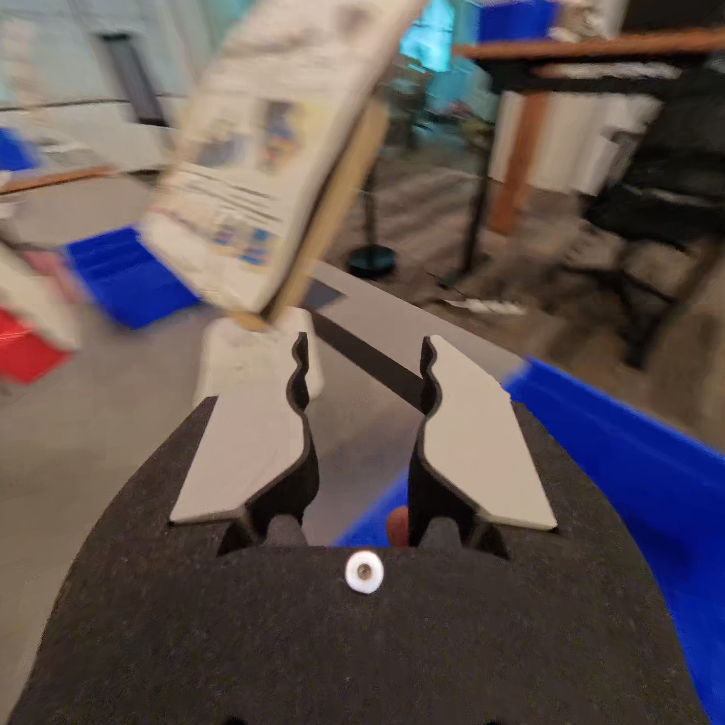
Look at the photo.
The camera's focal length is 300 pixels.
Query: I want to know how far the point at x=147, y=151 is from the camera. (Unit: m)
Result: 4.110 m
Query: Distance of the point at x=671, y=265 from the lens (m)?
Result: 2.076 m
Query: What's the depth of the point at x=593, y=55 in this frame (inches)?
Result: 40.6 in
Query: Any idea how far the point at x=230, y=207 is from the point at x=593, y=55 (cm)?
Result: 145.5 cm
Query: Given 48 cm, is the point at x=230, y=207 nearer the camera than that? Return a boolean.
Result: true
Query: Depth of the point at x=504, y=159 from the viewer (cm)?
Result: 341.1 cm
